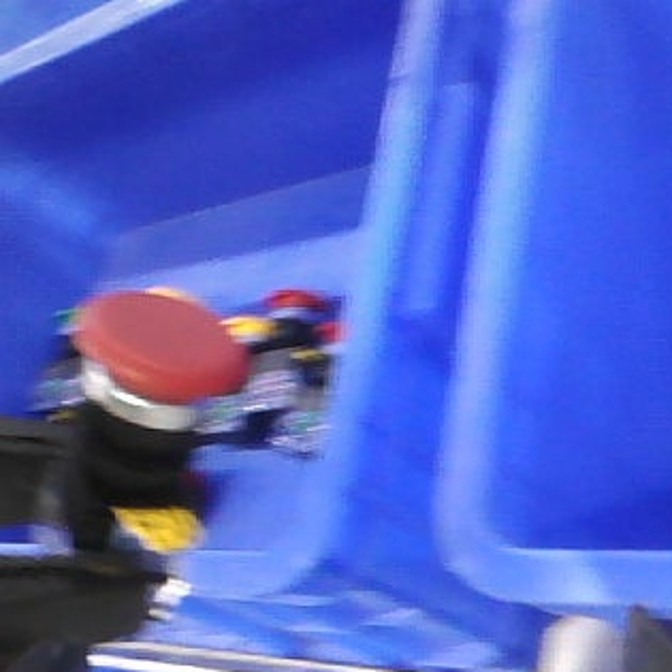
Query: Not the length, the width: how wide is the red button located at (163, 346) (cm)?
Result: 3.7 centimetres
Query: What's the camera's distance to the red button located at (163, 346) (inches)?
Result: 9.0 inches
